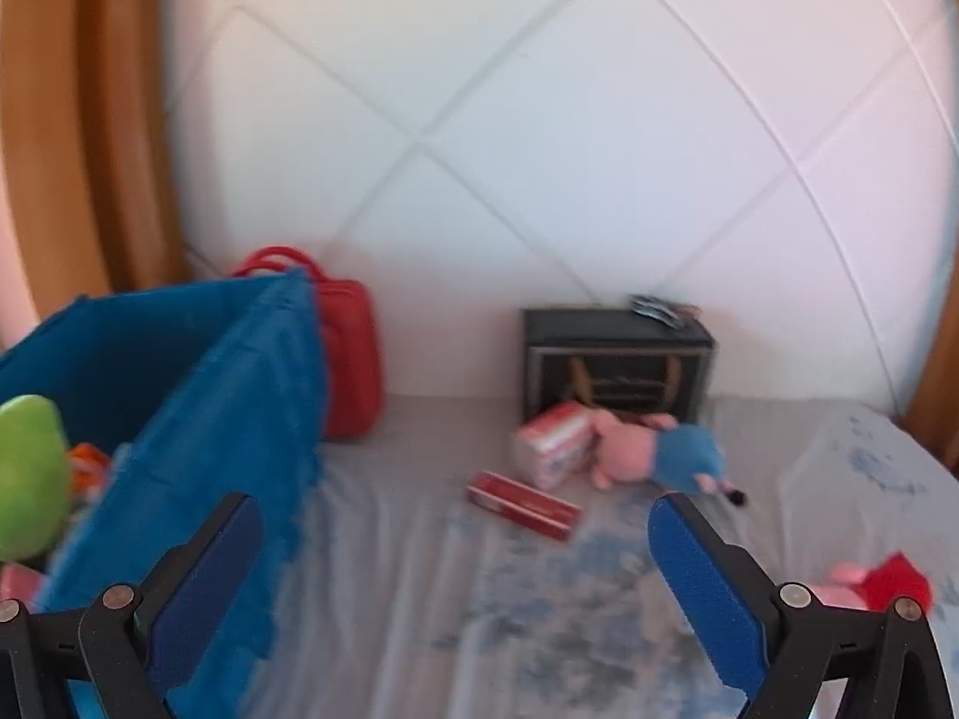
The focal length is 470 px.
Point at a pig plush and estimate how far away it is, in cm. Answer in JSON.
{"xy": [652, 448], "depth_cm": 56.9}
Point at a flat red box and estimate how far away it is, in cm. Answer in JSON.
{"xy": [523, 505], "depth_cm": 56.4}
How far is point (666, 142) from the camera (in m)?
0.58
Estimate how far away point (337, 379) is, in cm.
64.4
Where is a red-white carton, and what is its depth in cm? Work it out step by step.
Location: (554, 452)
Edges: (517, 469), (594, 423)
Apparent size = √((594 − 517)² + (469 − 423)²) = 90 px
Actual size ≈ 12.1 cm
Distance = focal length × actual size / apparent size = 470 × 12.1 / 90 = 63.2 cm
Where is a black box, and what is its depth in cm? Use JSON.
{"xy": [618, 361], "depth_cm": 60.4}
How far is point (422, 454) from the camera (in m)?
0.70
